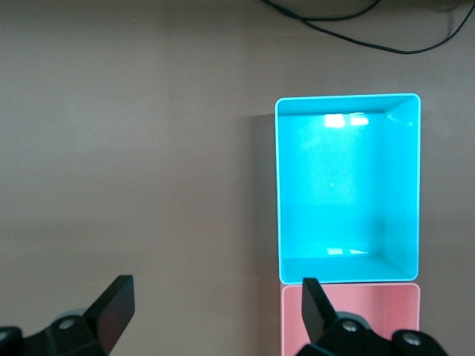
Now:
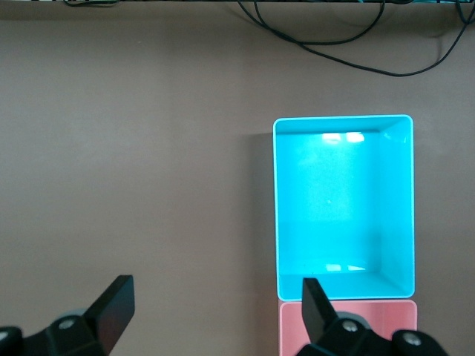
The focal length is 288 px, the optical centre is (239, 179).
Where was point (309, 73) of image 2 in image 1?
[312, 51]
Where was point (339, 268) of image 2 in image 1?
[341, 252]
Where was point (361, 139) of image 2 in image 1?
[366, 120]
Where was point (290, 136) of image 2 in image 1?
[293, 117]
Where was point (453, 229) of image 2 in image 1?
[458, 212]
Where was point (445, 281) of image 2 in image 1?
[449, 264]
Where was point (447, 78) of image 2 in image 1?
[457, 56]
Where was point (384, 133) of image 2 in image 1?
[389, 114]
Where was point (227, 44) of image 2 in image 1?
[227, 21]
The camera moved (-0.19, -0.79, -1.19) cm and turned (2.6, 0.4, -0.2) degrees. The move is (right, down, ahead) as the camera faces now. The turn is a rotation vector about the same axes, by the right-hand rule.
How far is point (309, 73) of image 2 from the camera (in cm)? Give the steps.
Same point in image 1: (312, 51)
Lens distortion: small
Corrected for the turn = (312, 51) rotated by (-2.6, -0.4, 0.2) degrees = (309, 67)
Disparity in y = 67 - 73 = -6 px, too small to triangulate
Depth by eye ≈ 58.8 cm
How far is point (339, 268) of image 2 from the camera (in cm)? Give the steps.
Same point in image 1: (341, 252)
Lens distortion: small
Corrected for the turn = (341, 252) rotated by (-2.6, -0.4, 0.2) degrees = (340, 266)
Disparity in y = 266 - 268 = -2 px, too small to triangulate
Depth by eye ≈ 59.8 cm
